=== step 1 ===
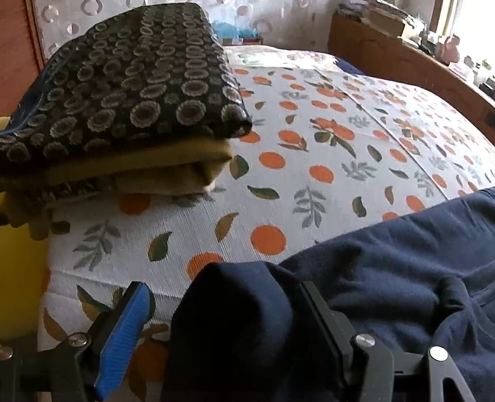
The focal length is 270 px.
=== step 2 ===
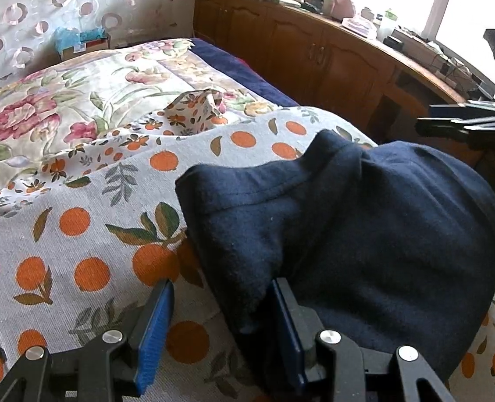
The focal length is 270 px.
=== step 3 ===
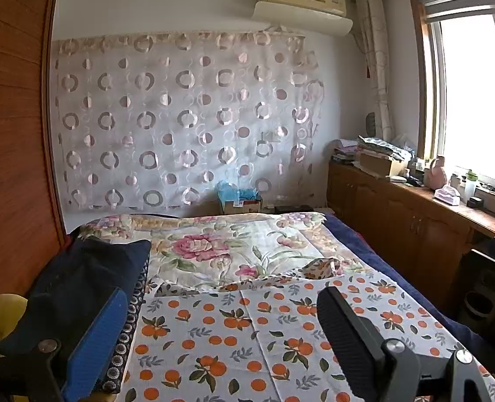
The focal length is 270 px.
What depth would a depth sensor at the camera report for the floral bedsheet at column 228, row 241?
Maybe 1232 millimetres.
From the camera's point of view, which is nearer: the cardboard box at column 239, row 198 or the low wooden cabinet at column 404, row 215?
Should be the low wooden cabinet.
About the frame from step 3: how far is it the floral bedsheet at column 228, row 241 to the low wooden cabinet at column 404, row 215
I'd say 1132 millimetres.
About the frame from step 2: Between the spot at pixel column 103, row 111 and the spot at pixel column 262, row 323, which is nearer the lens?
Going with the spot at pixel column 262, row 323.
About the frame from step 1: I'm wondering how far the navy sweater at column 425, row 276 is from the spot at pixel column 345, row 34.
2214 millimetres or so.
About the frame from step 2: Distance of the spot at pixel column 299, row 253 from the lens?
The camera is 130 millimetres from the spot at pixel column 299, row 253.
